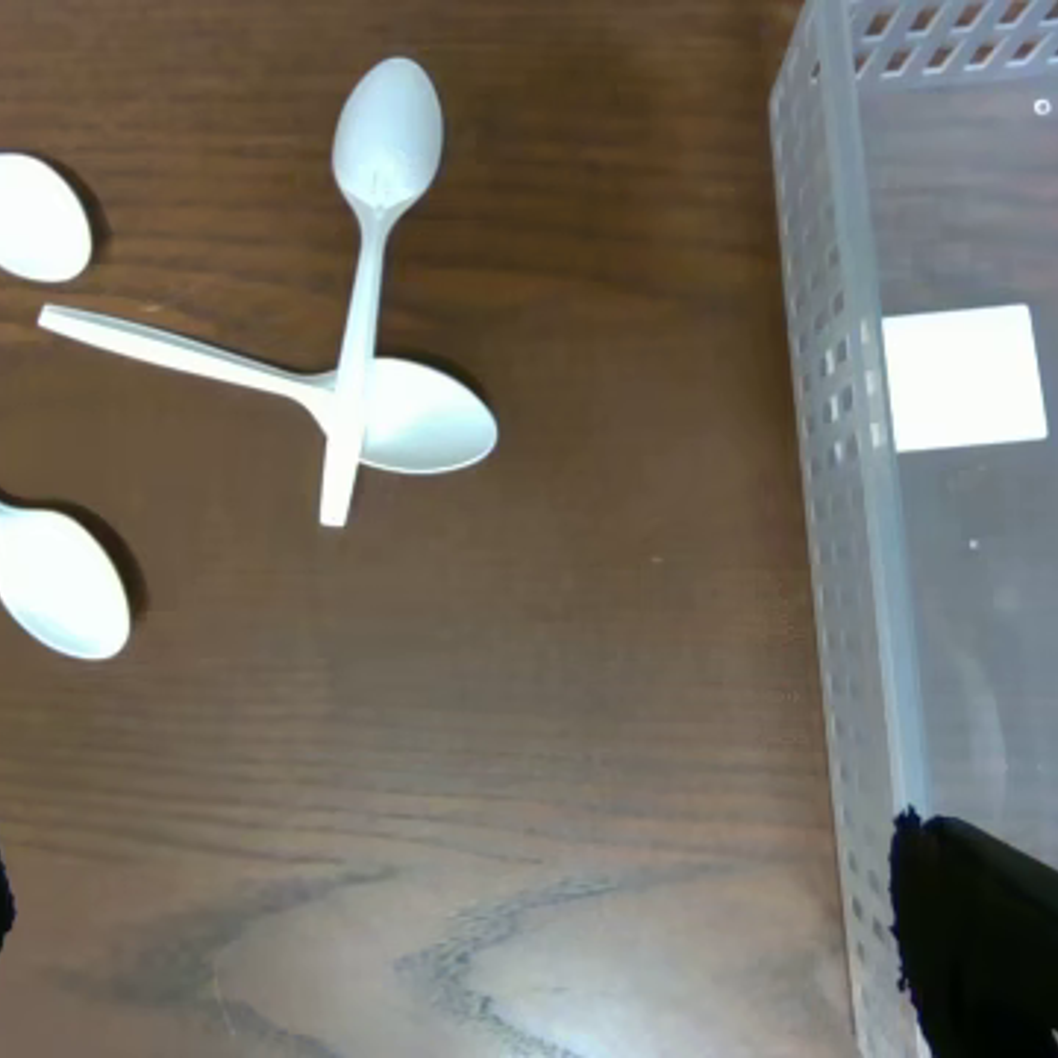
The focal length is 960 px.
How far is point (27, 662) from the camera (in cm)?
32.7
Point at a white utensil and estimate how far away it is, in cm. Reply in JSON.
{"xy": [54, 571], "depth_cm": 31.9}
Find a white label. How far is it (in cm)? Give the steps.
Pixel: (962, 354)
Edge pixels: (958, 313), (971, 444)
Size in pixels = √((971 − 958)² + (444 − 313)²) = 132 px
Physical size ≈ 4.4 cm
Depth = focal length × physical size ÷ size in pixels = 960 × 4.4 ÷ 132 = 32.0 cm
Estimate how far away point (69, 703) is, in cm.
32.5
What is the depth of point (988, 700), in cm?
30.5
